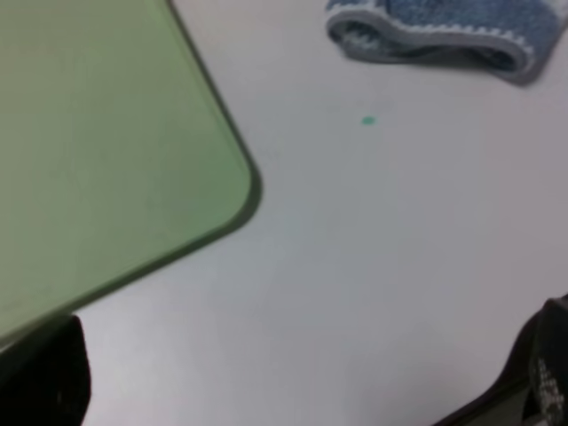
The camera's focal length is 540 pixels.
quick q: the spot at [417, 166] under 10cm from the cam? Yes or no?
no
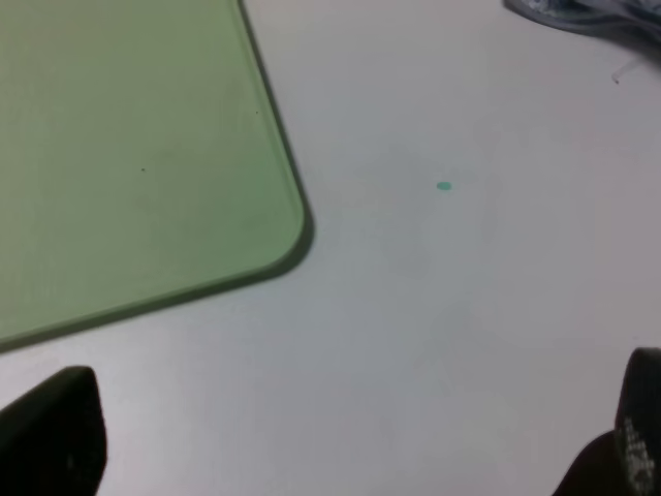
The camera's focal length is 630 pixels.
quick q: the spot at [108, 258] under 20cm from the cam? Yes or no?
no
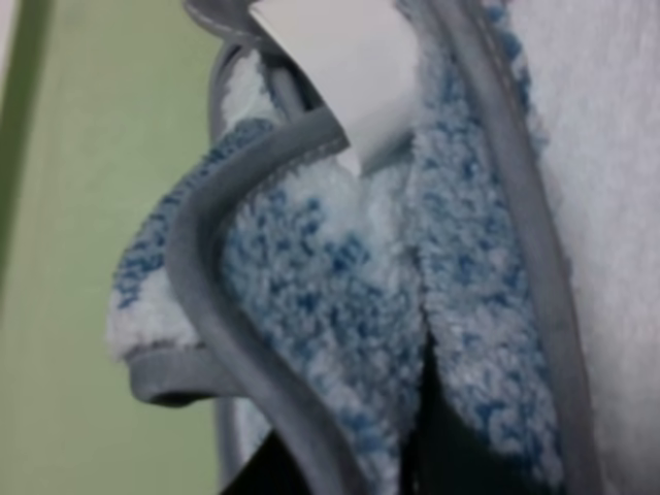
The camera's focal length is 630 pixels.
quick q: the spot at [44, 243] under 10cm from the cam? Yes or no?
no
